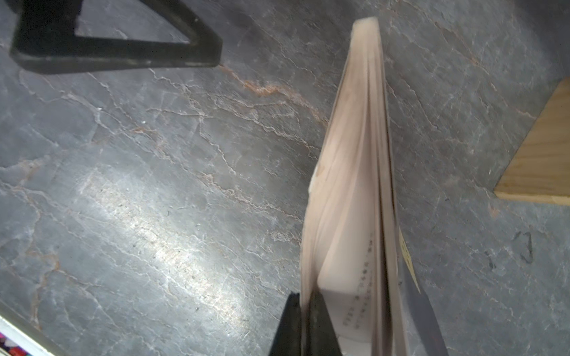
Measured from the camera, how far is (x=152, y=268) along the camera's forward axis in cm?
21.2

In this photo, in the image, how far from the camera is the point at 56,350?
201 millimetres

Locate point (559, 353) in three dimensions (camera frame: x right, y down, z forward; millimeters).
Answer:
(401, 240, 300)

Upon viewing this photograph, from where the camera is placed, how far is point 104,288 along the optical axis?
0.676 feet

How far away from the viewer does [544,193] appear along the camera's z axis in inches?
8.80

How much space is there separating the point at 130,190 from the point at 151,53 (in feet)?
0.44

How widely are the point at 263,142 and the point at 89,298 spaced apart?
0.19 meters

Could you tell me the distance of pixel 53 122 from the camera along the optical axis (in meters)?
0.20

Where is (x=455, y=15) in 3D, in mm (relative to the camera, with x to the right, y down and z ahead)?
(210, -187, 262)

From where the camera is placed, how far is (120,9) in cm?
20.5

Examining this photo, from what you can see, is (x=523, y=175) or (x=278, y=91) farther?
(x=523, y=175)

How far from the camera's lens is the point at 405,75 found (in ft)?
0.82

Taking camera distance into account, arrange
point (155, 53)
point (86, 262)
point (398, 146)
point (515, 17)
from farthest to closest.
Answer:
point (515, 17), point (398, 146), point (86, 262), point (155, 53)

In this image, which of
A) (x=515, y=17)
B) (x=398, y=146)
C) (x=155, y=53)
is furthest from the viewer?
(x=515, y=17)

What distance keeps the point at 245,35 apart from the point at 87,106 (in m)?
0.15

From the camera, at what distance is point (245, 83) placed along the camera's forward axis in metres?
0.22

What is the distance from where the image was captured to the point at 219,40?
0.13 meters

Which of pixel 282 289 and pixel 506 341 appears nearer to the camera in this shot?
pixel 282 289

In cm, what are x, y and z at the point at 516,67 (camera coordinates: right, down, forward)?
(31.1, -13.9, 27.9)

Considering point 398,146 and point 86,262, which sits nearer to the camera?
point 86,262

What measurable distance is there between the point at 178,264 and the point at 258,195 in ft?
0.30

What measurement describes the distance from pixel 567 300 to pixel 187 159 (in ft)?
1.78

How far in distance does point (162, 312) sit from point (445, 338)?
0.32m
